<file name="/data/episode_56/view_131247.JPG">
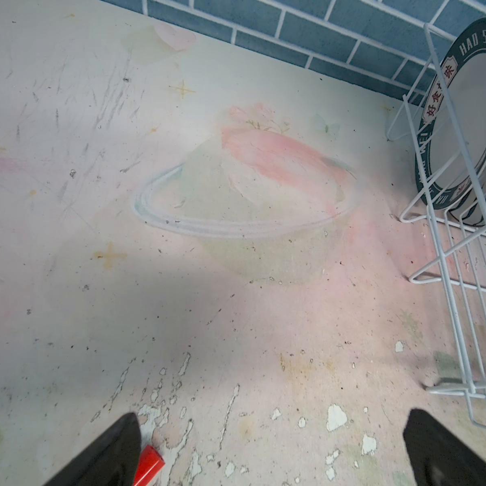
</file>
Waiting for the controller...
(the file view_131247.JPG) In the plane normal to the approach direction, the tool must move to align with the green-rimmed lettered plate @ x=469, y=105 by 0.219 metres to the right and 0.101 metres up.
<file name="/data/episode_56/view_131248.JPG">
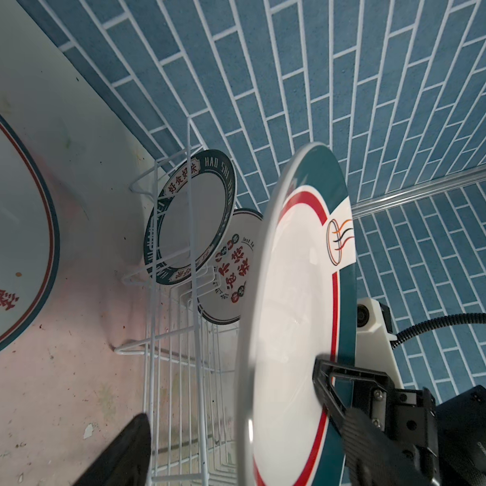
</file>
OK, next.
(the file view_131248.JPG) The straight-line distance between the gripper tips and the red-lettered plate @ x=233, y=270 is 0.407 metres.
